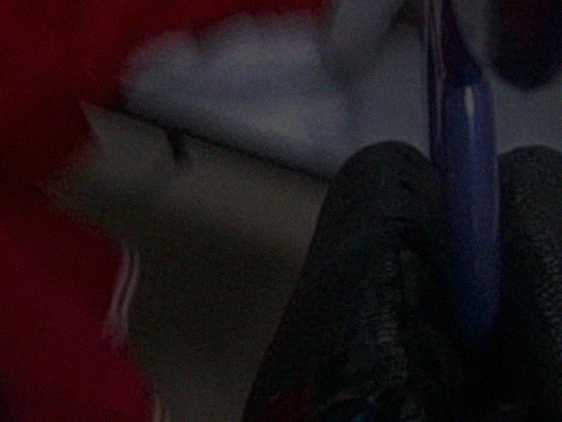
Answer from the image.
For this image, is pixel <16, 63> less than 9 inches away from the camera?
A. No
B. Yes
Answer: A
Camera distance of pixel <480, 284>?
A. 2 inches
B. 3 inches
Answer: B
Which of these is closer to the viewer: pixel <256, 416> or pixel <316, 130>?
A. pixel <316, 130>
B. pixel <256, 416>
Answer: B
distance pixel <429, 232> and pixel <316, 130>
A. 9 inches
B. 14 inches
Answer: A
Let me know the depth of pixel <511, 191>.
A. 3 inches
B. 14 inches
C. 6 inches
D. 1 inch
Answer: A
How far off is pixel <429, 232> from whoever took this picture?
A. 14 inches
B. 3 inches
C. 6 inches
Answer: B
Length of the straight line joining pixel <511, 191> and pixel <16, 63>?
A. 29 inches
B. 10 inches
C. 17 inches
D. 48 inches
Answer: B
